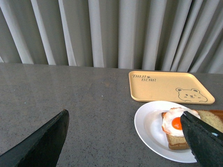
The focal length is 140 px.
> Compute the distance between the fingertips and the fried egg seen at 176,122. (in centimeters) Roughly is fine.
approx 32 cm
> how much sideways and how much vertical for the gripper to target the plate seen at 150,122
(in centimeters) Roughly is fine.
The move is 11 cm right and 23 cm down.
